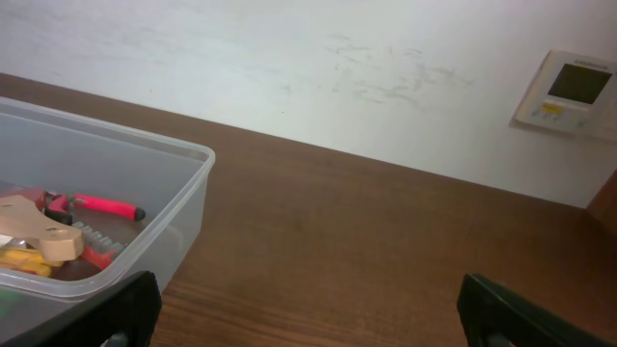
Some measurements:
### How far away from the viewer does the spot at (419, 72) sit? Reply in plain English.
From the viewpoint of this photo, the spot at (419, 72) is 55.0 centimetres away.

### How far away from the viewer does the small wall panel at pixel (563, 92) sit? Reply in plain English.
From the viewpoint of this photo, the small wall panel at pixel (563, 92) is 52.5 centimetres away.

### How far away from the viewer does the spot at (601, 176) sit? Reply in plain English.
From the viewpoint of this photo, the spot at (601, 176) is 60.0 centimetres away.

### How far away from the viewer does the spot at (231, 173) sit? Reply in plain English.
From the viewpoint of this photo, the spot at (231, 173) is 48.1 centimetres away.

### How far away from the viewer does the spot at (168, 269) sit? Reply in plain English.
From the viewpoint of this photo, the spot at (168, 269) is 27.5 centimetres away.

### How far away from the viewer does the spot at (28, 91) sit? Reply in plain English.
From the viewpoint of this photo, the spot at (28, 91) is 58.4 centimetres away.

